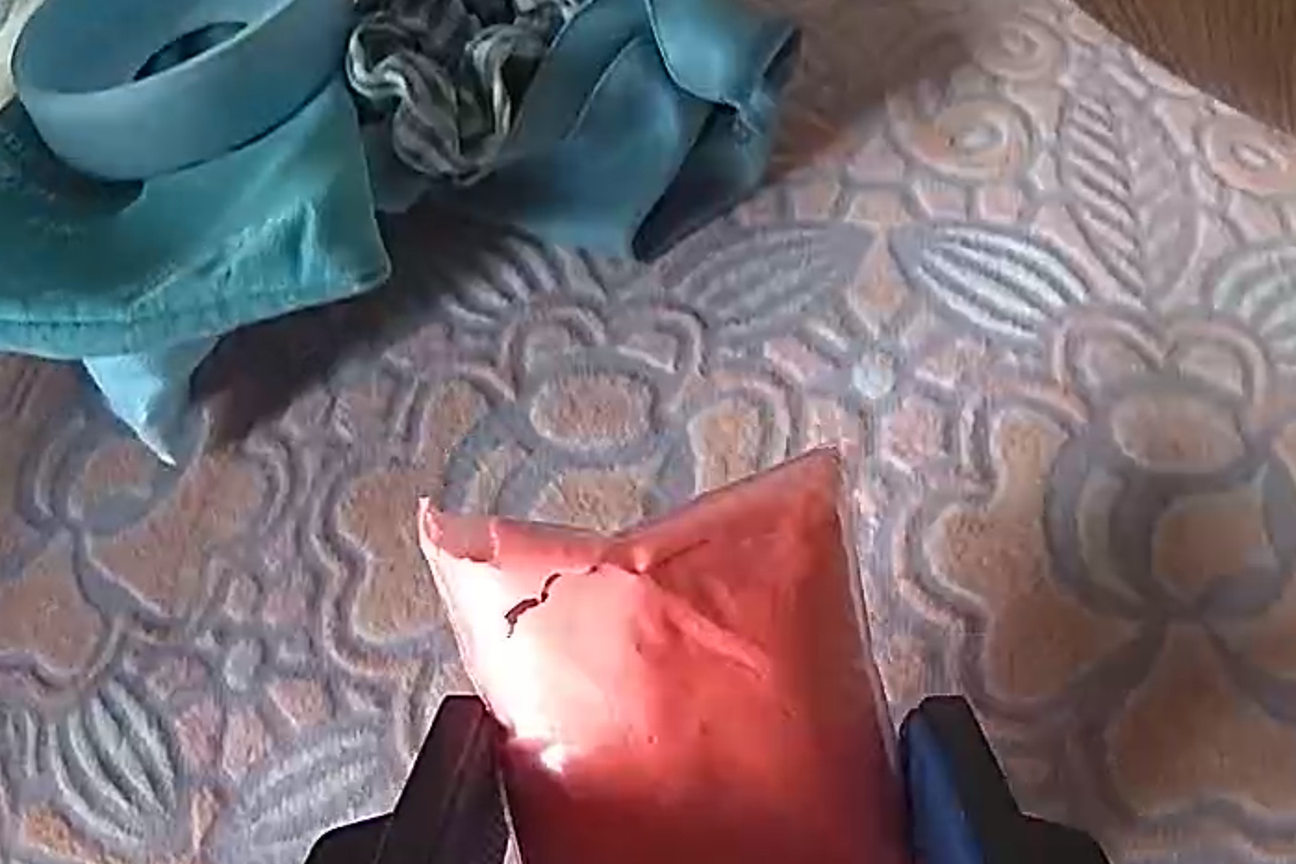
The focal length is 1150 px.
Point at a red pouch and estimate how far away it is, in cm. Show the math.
Pixel: (685, 698)
Edges: (511, 822), (887, 754)
Span in the image = sqrt((887 - 511)^2 + (822 - 754)^2) = 382 px
Physical span: about 3.8 cm
Distance = focal length * physical span / span in the image = 1150 * 3.8 / 382 = 11.4 cm
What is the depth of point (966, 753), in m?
0.101
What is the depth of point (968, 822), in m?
0.090
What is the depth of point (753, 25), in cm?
19.5
